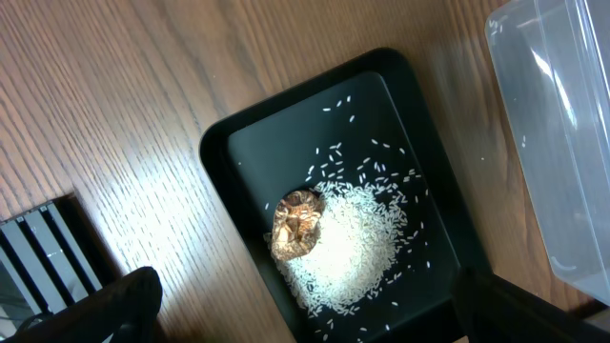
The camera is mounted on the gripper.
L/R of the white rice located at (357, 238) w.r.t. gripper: right
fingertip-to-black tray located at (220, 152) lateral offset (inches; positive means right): -3.0
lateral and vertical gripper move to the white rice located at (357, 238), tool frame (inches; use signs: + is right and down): [2.0, 4.7]
